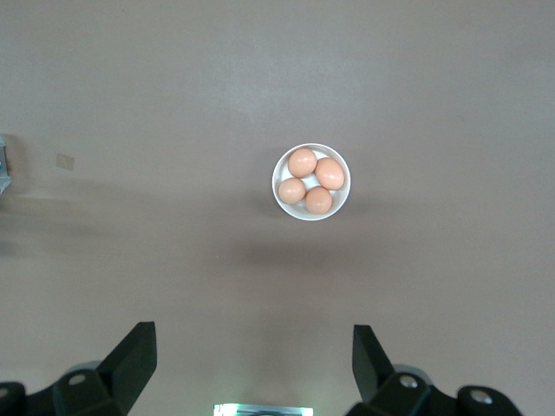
<question>If a gripper carried one of them right in front of its camera, which would leave less of the scene visible, the orange-brown egg at pixel (318, 201) or the bowl at pixel (323, 151)?
A: the bowl B: the orange-brown egg</question>
<answer>A</answer>
<question>In a smallest-to-largest lineup, would putting the bowl at pixel (323, 151) before the orange-brown egg at pixel (318, 201) be a mistake?
A: yes B: no</question>
<answer>A</answer>
